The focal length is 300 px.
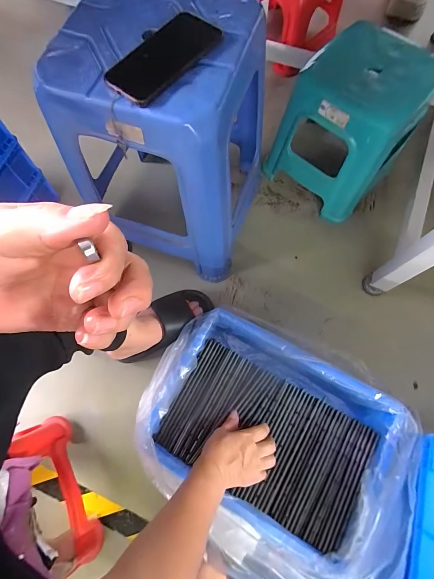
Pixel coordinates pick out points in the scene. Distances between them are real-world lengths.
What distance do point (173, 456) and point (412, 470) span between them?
421mm

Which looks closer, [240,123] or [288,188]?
[240,123]

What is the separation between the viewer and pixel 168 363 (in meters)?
0.603

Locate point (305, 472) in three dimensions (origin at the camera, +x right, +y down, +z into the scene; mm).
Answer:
(164, 341, 559)

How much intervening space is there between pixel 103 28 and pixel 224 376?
0.617 m

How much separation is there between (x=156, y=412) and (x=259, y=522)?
25.4 centimetres

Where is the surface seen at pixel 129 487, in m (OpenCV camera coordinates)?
(-0.185, 0.415, 0.612)

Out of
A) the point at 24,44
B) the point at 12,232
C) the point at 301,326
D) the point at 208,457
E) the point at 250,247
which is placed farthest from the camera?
the point at 24,44

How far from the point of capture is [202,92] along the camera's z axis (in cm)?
38.1

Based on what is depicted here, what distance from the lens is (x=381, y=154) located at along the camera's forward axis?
634mm

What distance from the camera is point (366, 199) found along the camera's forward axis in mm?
847

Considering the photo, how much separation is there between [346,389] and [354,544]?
24.0 centimetres

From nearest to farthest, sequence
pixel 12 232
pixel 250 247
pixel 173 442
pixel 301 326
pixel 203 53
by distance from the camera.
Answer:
pixel 12 232 < pixel 203 53 < pixel 173 442 < pixel 301 326 < pixel 250 247

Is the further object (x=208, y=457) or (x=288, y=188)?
(x=288, y=188)

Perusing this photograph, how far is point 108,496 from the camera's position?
2.005 feet

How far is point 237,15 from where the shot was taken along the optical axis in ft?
1.390

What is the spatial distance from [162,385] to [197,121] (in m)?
0.464

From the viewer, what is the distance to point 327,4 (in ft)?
2.849

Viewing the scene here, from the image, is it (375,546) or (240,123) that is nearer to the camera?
(375,546)

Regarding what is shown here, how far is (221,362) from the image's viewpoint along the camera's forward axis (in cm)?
61.9

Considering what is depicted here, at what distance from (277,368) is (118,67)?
62.5 centimetres

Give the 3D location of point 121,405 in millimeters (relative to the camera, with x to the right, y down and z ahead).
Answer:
(-218, 264, 665)

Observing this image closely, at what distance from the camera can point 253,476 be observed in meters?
0.487
